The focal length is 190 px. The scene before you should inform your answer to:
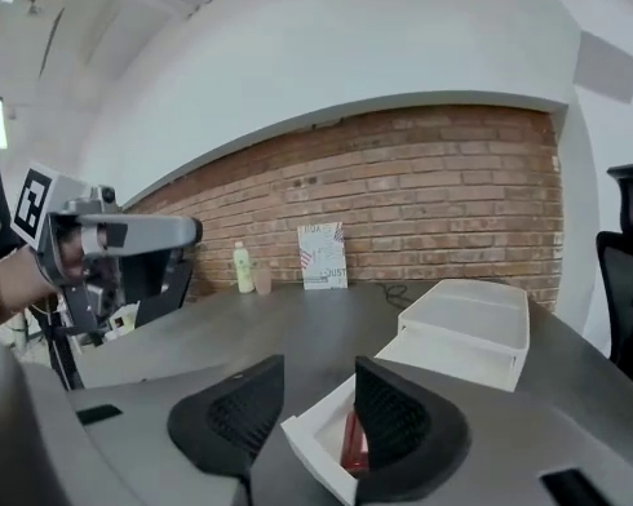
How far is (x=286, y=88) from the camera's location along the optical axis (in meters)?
0.654

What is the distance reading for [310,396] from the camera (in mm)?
264

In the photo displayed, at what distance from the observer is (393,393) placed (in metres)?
0.062

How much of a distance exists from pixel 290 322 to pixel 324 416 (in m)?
0.362

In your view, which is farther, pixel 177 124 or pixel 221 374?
pixel 177 124

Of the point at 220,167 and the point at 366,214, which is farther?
the point at 220,167

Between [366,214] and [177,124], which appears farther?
[177,124]

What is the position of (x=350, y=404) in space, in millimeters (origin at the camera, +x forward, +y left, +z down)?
(197, -40, 183)

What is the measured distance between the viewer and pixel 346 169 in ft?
2.527

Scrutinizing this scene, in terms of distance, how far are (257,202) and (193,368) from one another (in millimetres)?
780

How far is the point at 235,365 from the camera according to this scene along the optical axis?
354mm

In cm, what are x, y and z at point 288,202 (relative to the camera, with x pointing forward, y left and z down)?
(88.5, 12.8, -23.5)

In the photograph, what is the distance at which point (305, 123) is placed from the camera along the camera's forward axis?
722 millimetres

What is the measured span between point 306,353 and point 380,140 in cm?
78.6

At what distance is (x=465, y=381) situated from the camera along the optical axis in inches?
7.50

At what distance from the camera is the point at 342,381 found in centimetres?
29.0

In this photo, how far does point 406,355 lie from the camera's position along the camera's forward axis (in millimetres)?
267

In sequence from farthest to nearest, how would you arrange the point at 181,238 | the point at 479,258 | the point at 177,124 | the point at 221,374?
the point at 177,124 → the point at 479,258 → the point at 221,374 → the point at 181,238

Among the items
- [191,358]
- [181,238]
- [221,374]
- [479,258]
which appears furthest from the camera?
[479,258]

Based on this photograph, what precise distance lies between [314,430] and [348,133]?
0.907m

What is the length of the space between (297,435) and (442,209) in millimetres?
798

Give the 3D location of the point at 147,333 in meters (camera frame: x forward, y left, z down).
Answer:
(0.496, 0.550, 0.255)

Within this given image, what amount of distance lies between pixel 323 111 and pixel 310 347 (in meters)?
0.774
